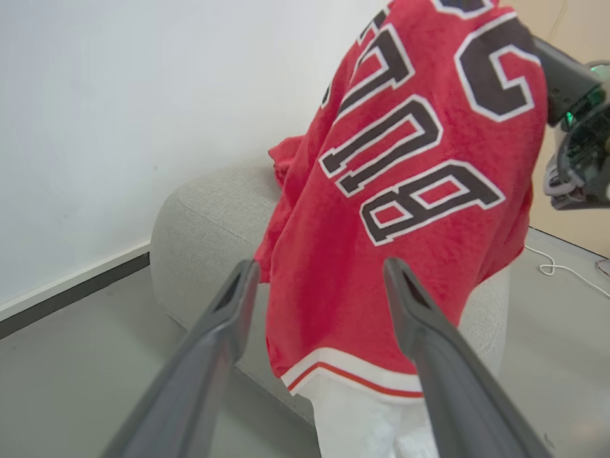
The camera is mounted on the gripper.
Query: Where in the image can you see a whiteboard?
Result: No whiteboard in view, so I can't say.
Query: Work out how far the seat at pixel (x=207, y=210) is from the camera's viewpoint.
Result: I'd say 48.1 centimetres.
